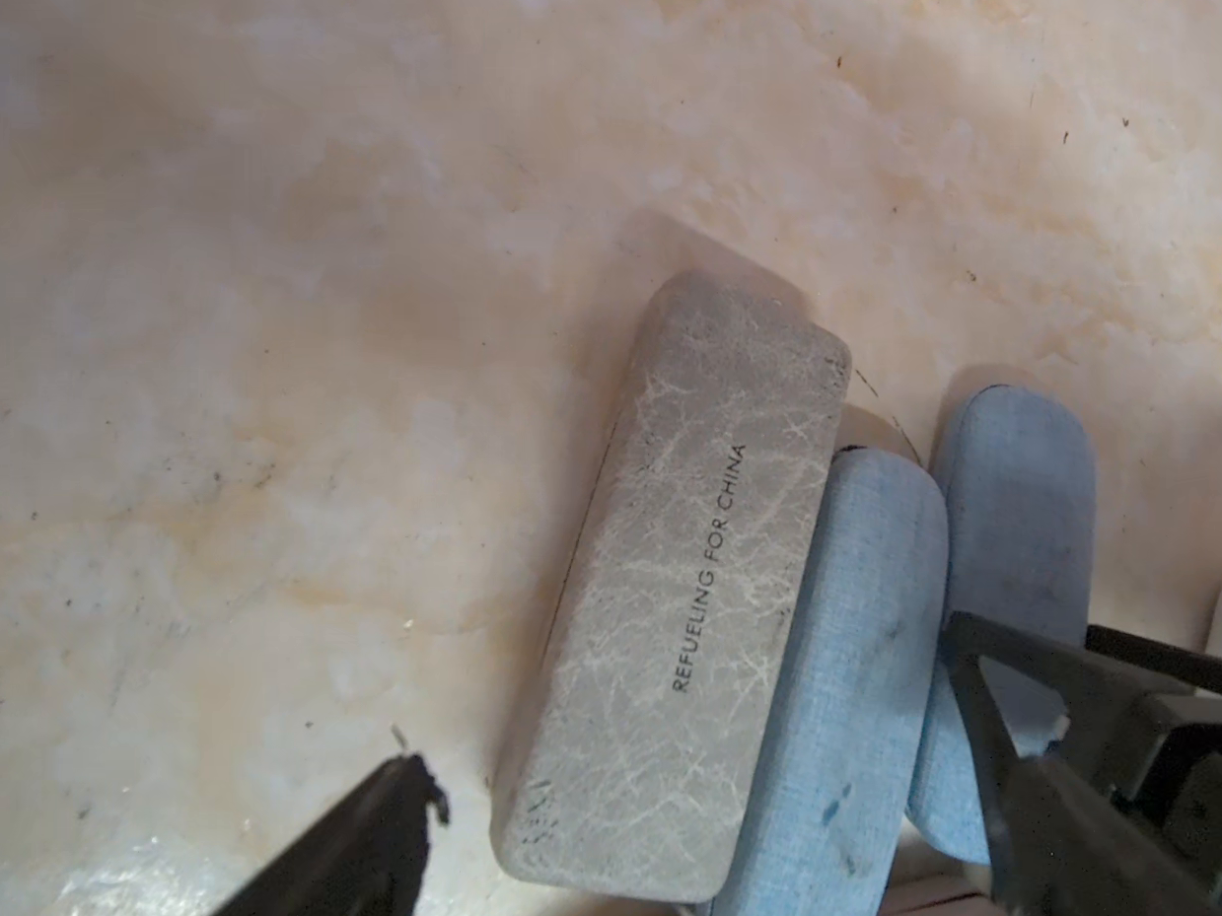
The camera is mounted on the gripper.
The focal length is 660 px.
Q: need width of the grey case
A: 66 mm
